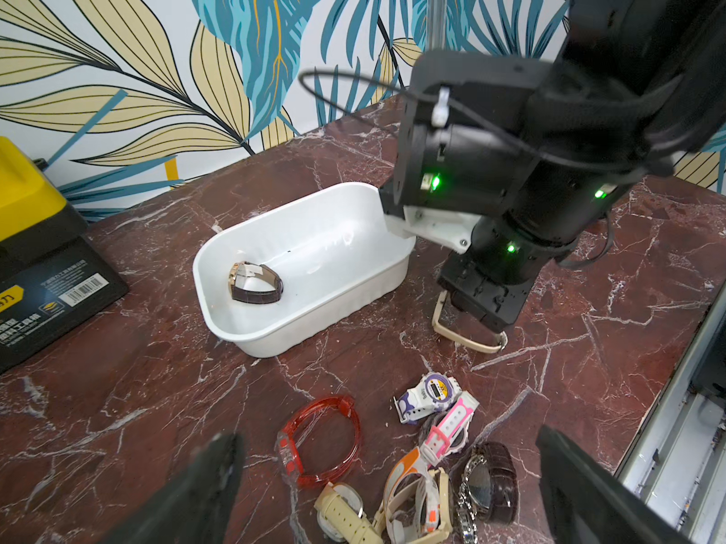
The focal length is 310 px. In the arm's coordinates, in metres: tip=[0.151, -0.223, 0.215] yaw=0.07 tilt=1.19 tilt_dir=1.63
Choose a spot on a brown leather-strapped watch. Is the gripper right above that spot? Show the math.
Brown leather-strapped watch: pixel (255, 282)
Going straight down, the gripper lands at: (389, 511)
Offset right in the picture ≈ -0.164 m
Offset up in the picture ≈ 0.215 m
Picture right, in the arm's axes = (cos(yaw), sin(yaw)) = (cos(0.07), sin(0.07)) = (0.998, 0.070)
Picture up, in the arm's axes = (-sin(yaw), cos(yaw)) = (-0.070, 0.998)
Move = offset right × picture right + offset up × picture up = -0.164 × (0.998, 0.070) + 0.215 × (-0.070, 0.998) = (-0.179, 0.203) m
New position = tip + move = (0.151, -0.223) + (-0.179, 0.203) = (-0.028, -0.020) m
Distance to move = √((-0.179)² + 0.203²) = 0.271 m
Lined up (within 0.02 m)? 0.271 ≥ 0.02, so no
